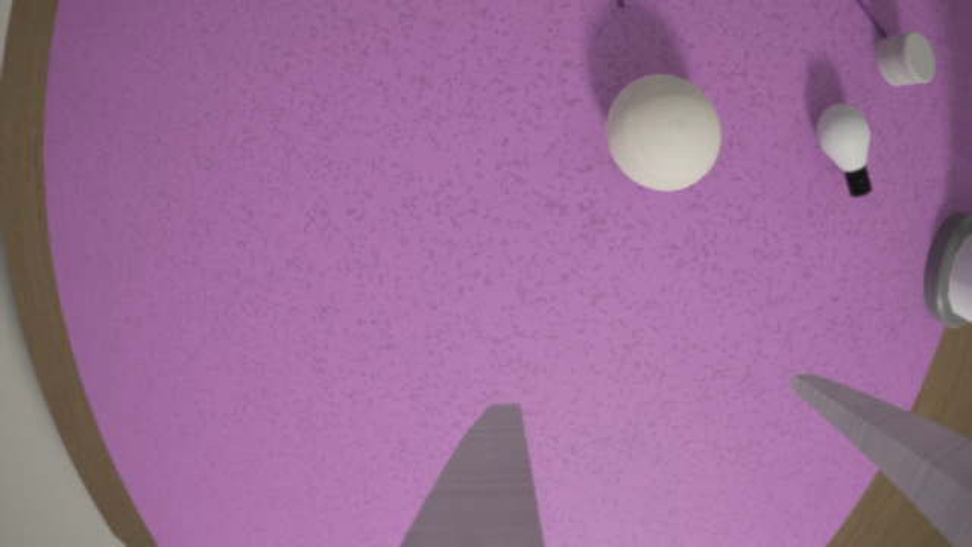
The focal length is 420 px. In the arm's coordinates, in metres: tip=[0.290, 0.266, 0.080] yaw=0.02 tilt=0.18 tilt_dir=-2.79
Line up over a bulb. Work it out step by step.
Bulb: pixel (846, 145)
Where the gripper would land: (612, 262)
Gap right in the picture ≈ 0.132 m
Gap up in the picture ≈ 0.079 m
Picture right, in the arm's axes = (cos(yaw), sin(yaw)) = (cos(0.02), sin(0.02)) = (1.000, 0.020)
Picture up, in the arm's axes = (-sin(yaw), cos(yaw)) = (-0.020, 1.000)
Move = gap right × picture right + gap up × picture up = 0.132 × (1.000, 0.020) + 0.079 × (-0.020, 1.000) = (0.130, 0.082) m
New position = tip + move = (0.290, 0.266) + (0.130, 0.082) = (0.420, 0.348) m
Distance to move = √(0.130² + 0.082²) = 0.154 m
Lined up before moving (within 0.02 m)? 0.154 ≥ 0.02, so no
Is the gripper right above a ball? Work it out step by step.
Ball: pixel (662, 132)
Where the gripper would land: (612, 262)
Gap right in the picture ≈ 0.011 m
Gap up in the picture ≈ 0.071 m
Picture right, in the arm's axes = (cos(yaw), sin(yaw)) = (cos(0.02), sin(0.02)) = (1.000, 0.020)
Picture up, in the arm's axes = (-sin(yaw), cos(yaw)) = (-0.020, 1.000)
Move = gap right × picture right + gap up × picture up = 0.011 × (1.000, 0.020) + 0.071 × (-0.020, 1.000) = (0.010, 0.071) m
New position = tip + move = (0.290, 0.266) + (0.010, 0.071) = (0.300, 0.337) m
Distance to move = √(0.010² + 0.071²) = 0.072 m
Lined up (within 0.02 m)? 0.072 ≥ 0.02, so no
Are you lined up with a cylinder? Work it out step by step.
Cylinder: pixel (899, 63)
Where the gripper would land: (612, 262)
Gap right in the picture ≈ 0.188 m
Gap up in the picture ≈ 0.140 m
Picture right, in the arm's axes = (cos(yaw), sin(yaw)) = (cos(0.02), sin(0.02)) = (1.000, 0.020)
Picture up, in the arm's axes = (-sin(yaw), cos(yaw)) = (-0.020, 1.000)
Move = gap right × picture right + gap up × picture up = 0.188 × (1.000, 0.020) + 0.140 × (-0.020, 1.000) = (0.185, 0.144) m
New position = tip + move = (0.290, 0.266) + (0.185, 0.144) = (0.475, 0.410) m
Distance to move = √(0.185² + 0.144²) = 0.234 m
Lined up (within 0.02 m)? 0.234 ≥ 0.02, so no
